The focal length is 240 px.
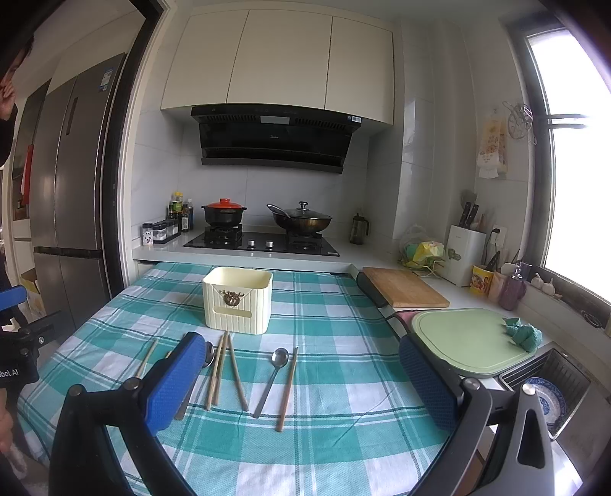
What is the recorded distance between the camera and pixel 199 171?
4.524 feet

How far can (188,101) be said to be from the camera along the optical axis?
903mm

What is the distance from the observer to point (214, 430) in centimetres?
28.0

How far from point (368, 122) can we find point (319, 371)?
123.3 cm

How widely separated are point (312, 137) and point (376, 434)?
1.37 m

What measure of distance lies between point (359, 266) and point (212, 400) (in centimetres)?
80.8

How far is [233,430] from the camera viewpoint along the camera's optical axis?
0.942 ft

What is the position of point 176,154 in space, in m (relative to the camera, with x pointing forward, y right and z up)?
(1.259, -0.817, 0.715)

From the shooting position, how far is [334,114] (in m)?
1.02

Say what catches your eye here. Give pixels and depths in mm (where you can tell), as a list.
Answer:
- green board (465, 343): 426 mm
- metal spoon (279, 356): 466 mm
- blue plate (550, 400)
- cream ribbed utensil holder (237, 301): 526 mm
- wooden cutting board (404, 292): 698 mm
- lone chopstick (286, 388): 397 mm

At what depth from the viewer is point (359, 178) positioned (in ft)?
4.89

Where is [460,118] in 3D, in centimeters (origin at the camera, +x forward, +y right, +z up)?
(77.9, 77.3, 70.6)

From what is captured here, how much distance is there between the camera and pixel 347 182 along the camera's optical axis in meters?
1.49

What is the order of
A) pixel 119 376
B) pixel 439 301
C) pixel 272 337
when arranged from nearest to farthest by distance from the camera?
pixel 119 376 < pixel 272 337 < pixel 439 301

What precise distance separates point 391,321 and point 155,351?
612mm

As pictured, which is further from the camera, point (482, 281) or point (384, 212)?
point (384, 212)

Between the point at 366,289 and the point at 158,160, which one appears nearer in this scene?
the point at 366,289

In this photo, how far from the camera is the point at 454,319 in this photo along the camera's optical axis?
53.5 centimetres
